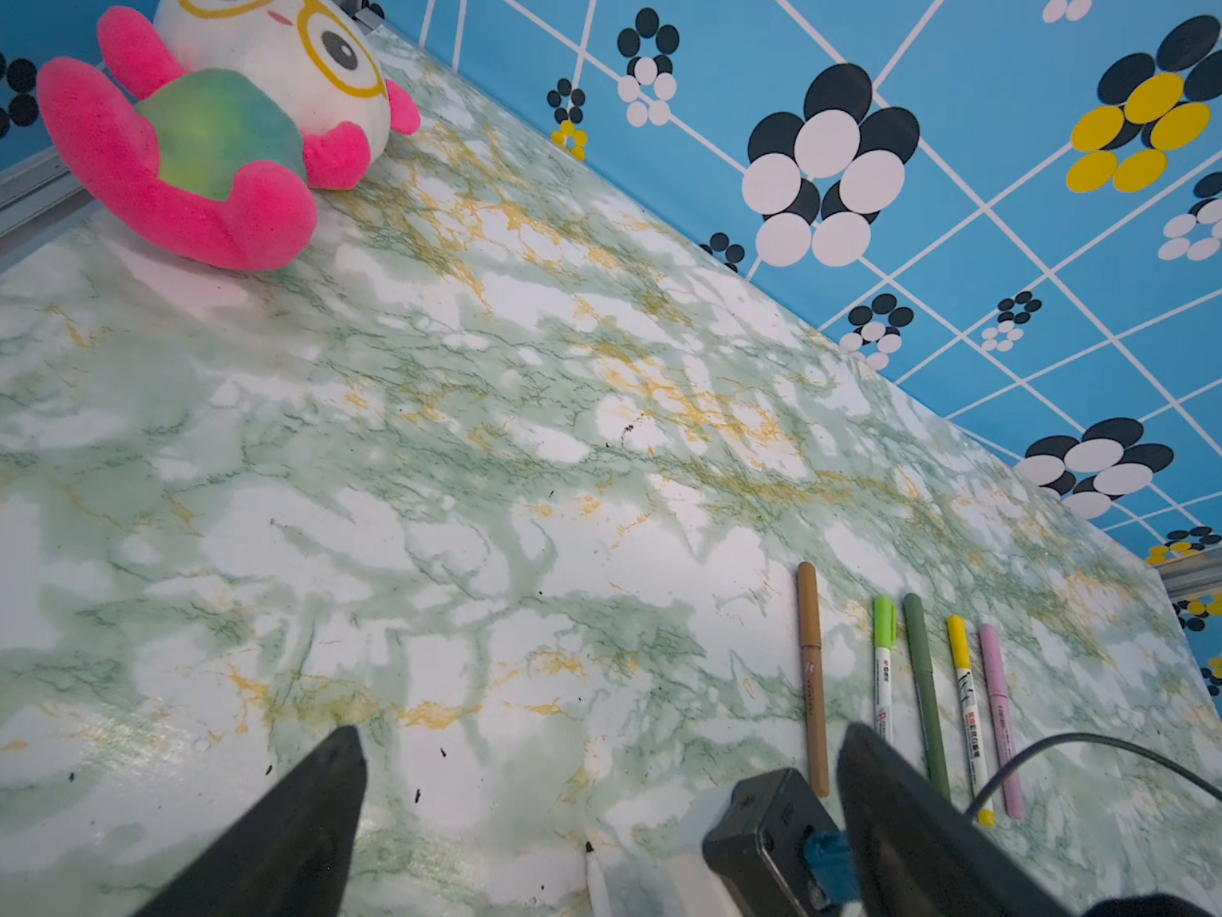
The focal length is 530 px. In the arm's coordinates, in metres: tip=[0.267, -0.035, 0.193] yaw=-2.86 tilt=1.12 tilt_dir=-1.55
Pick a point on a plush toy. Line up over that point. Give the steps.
Plush toy: at (216, 141)
Going straight down, the gripper lands at: (393, 797)
Offset right in the image: about -0.147 m
Offset up in the image: about 0.252 m
Image right, in the arm's axes = (cos(yaw), sin(yaw)) = (cos(-2.86), sin(-2.86)) = (-0.961, -0.278)
Image up, in the arm's axes = (-sin(yaw), cos(yaw)) = (0.278, -0.961)
Move = offset right * image right + offset up * image up = -0.147 * (-0.961, -0.278) + 0.252 * (0.278, -0.961) = (0.211, -0.201) m
Goal = tip + move = (0.267, -0.035) + (0.211, -0.201) = (0.478, -0.236) m
Length of the move = sqrt(0.211^2 + (-0.201)^2) = 0.291 m
Already lined up (within 0.02 m)? 0.291 >= 0.02, so no
